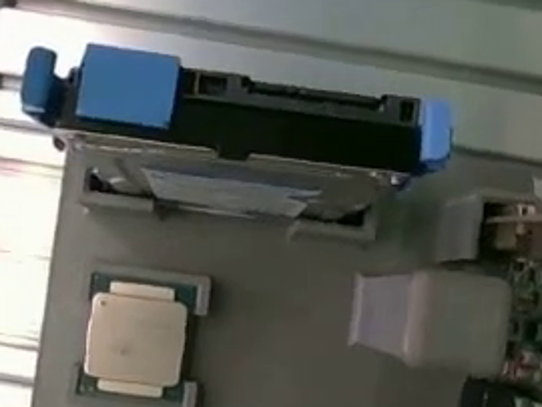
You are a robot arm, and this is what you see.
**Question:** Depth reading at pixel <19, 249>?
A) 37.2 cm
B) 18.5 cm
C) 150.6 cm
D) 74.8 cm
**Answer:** A

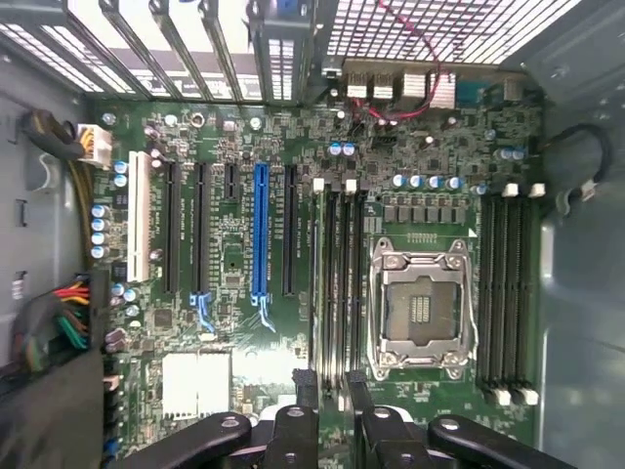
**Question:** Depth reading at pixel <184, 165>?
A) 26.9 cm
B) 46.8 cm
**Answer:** A

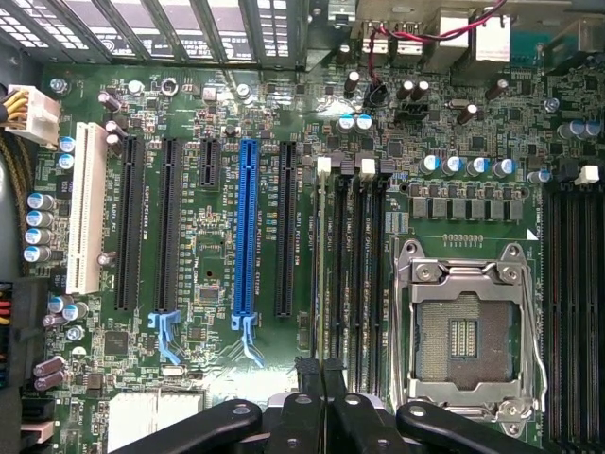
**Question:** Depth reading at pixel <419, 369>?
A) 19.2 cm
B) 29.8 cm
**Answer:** A

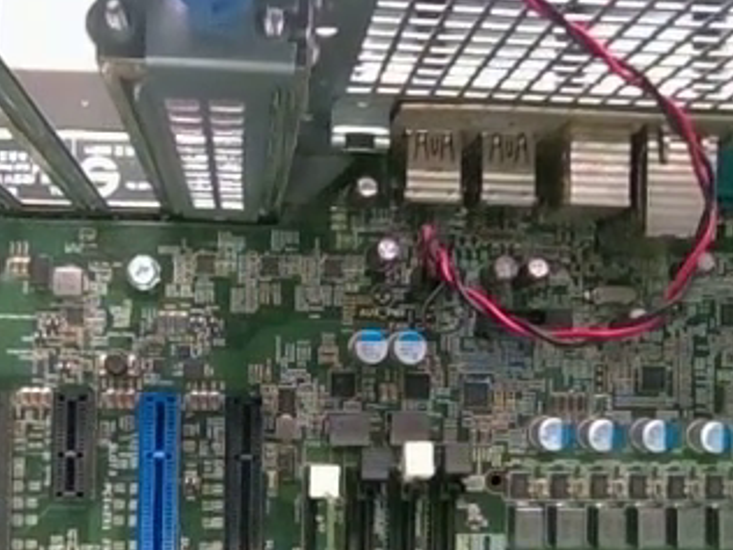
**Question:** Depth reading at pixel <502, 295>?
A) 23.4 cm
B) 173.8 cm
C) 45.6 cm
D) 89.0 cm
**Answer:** A

